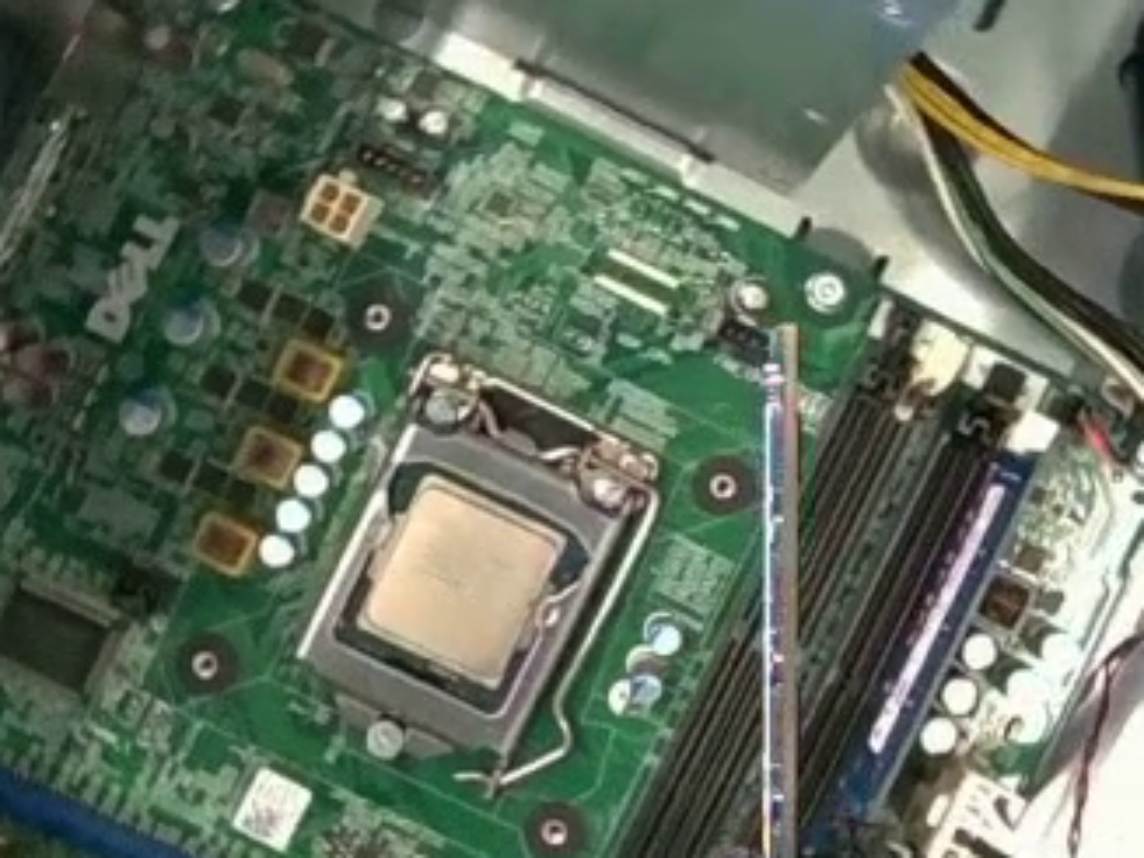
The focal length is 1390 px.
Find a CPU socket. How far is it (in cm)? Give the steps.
Location: (474, 586)
Opposite edges: (410, 742), (556, 408)
Size in pixels = sqrt((556 - 410)**2 + (742 - 408)**2) = 365 px
Actual size ~ 7.0 cm
Distance from the camera = focal length * actual size / size in pixels = 1390 * 7.0 / 365 = 26.7 cm
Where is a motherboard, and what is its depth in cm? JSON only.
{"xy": [278, 684], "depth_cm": 26.9}
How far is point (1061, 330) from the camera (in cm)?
27.1
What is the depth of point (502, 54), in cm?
27.7
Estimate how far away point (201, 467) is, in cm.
26.8
